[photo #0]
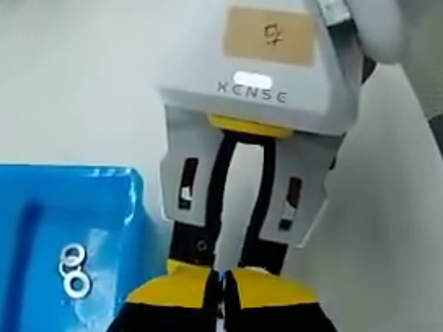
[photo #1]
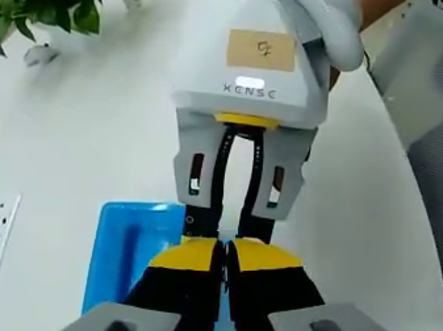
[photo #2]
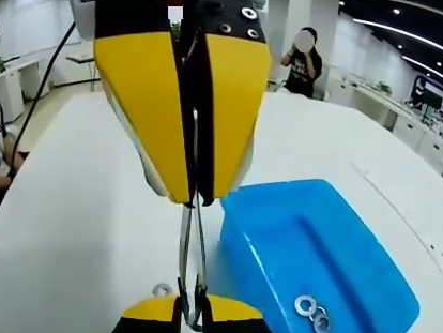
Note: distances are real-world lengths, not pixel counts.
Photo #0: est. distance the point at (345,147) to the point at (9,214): 27.7 cm
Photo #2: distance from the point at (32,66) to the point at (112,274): 396.0 cm
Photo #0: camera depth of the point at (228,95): 9.1 cm
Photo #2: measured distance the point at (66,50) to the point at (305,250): 439.8 cm
